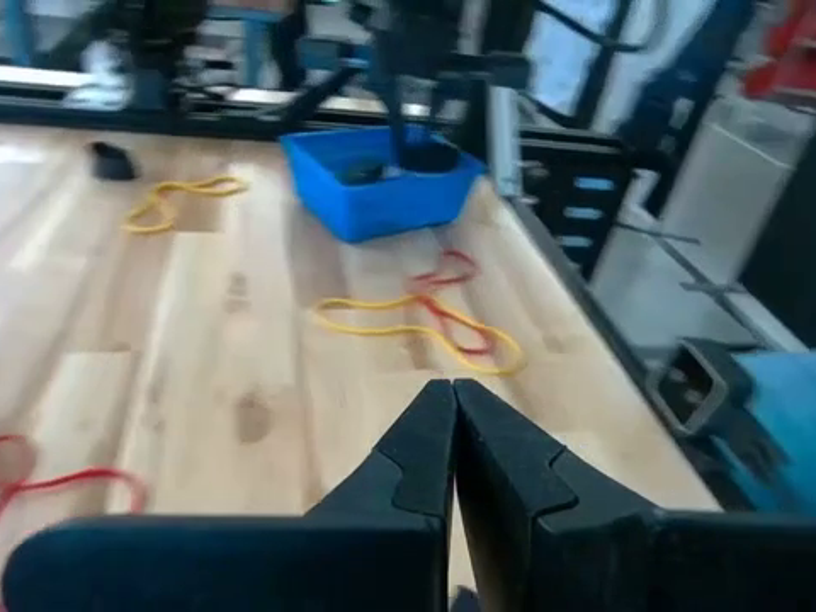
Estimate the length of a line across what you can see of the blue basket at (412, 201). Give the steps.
Physical size ≈ 15.9 cm
Edges: (296, 189), (474, 177)
Size in pixels = √((474 - 296)² + (189 - 177)²) = 178 px
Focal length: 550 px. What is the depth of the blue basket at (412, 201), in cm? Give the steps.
Depth = focal length · physical size / size in pixels = 550 · 15.9 / 178 = 49.1 cm
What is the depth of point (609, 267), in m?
2.170
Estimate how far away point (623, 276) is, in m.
2.140
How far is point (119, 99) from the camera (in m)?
0.584
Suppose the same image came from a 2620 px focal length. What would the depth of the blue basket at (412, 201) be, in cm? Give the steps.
Depth = focal length · physical size / size in pixels = 2620 · 15.9 / 178 = 234.0 cm
